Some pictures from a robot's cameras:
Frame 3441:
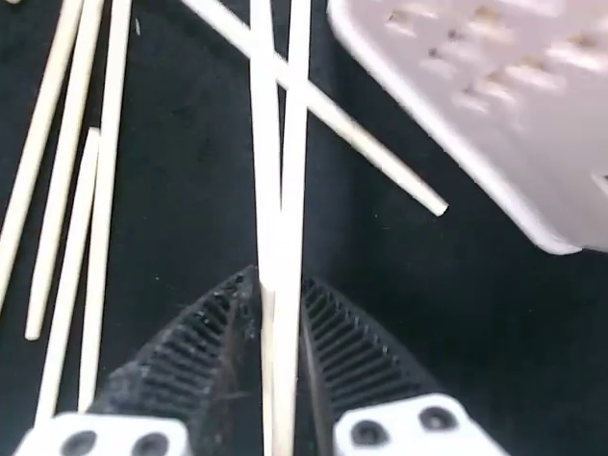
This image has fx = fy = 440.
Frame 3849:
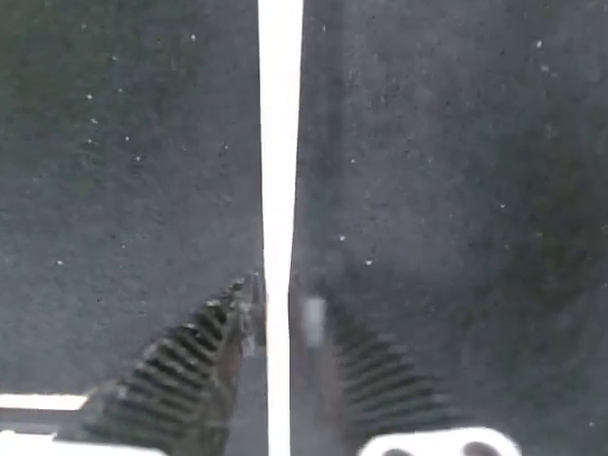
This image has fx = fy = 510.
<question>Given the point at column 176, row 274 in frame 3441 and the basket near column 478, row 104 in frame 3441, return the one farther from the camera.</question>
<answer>The point at column 176, row 274 in frame 3441</answer>
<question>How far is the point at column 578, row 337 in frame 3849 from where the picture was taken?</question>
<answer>16.6 cm</answer>
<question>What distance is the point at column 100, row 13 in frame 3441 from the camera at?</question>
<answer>15.4 cm</answer>
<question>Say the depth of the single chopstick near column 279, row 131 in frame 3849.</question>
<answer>13.6 cm</answer>
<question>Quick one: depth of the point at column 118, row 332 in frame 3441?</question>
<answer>16.3 cm</answer>
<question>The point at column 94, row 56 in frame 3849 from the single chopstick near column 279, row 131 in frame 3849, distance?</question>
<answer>5.0 cm</answer>
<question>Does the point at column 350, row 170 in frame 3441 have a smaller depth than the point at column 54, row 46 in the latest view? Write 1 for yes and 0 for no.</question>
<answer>0</answer>
